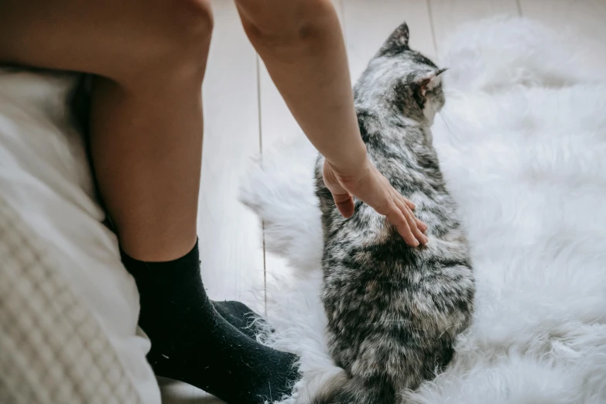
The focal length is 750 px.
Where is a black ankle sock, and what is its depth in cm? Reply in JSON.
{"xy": [204, 337], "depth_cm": 86.9}
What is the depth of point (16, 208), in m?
0.64
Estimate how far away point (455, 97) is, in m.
1.21
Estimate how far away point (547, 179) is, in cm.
108.6
